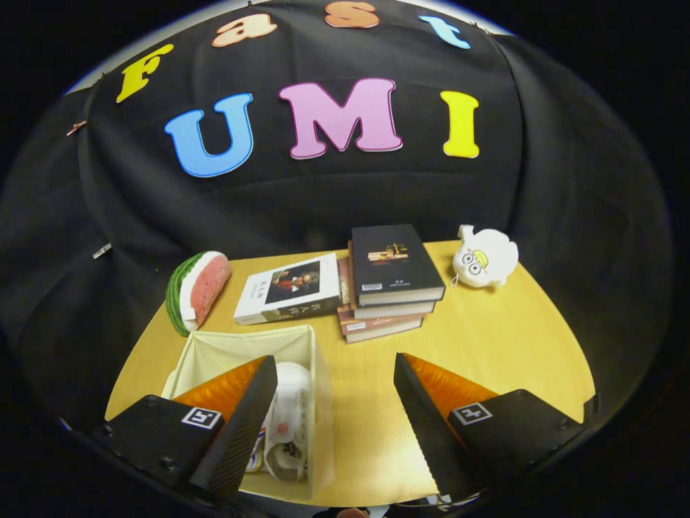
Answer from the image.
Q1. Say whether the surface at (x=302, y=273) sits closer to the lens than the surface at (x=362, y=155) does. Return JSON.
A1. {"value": true}

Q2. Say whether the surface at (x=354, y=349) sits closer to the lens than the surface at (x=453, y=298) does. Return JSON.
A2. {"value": true}

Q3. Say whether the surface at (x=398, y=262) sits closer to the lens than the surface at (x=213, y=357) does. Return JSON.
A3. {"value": false}

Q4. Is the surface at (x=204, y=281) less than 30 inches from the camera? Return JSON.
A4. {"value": true}

